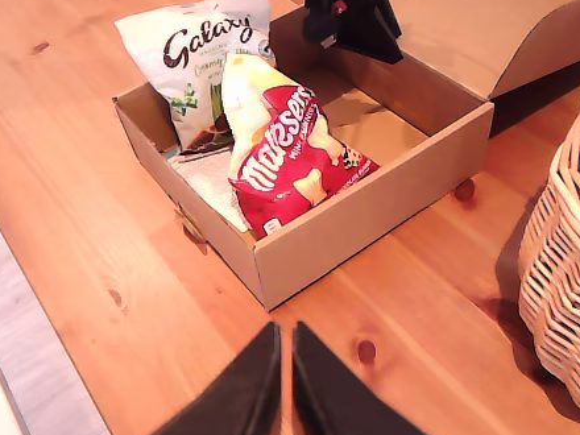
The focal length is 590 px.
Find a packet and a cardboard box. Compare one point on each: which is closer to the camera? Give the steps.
Packet: pixel (178, 44), depth ≈ 45.5 cm
Cardboard box: pixel (502, 1), depth ≈ 52.0 cm
Compare the depths: 45.5 < 52.0
Closer: packet
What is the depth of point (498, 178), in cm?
46.5
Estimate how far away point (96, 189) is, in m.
0.506
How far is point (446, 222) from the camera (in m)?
0.442
